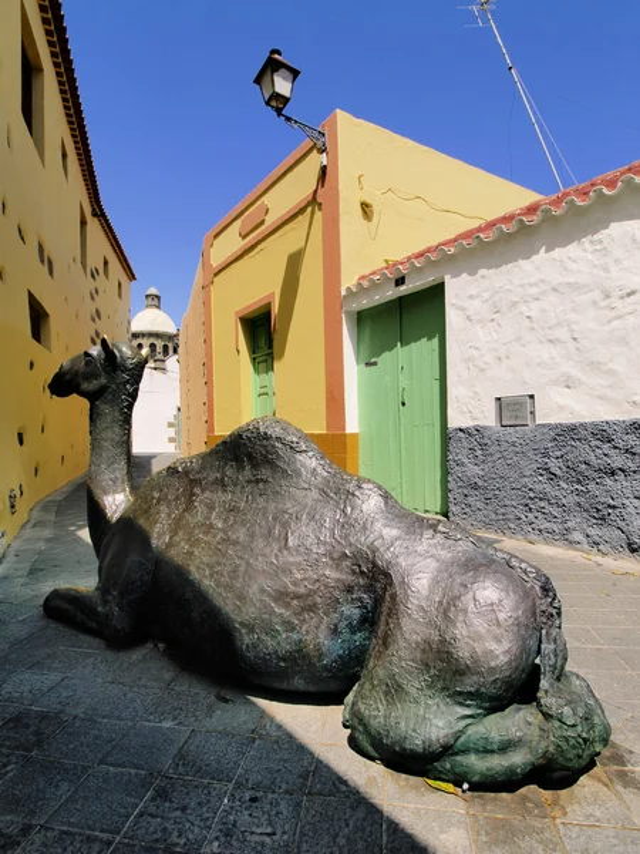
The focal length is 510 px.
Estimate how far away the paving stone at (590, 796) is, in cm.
133.3
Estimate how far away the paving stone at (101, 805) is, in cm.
135.2
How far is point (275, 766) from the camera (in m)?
1.486
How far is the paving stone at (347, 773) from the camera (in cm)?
144.5
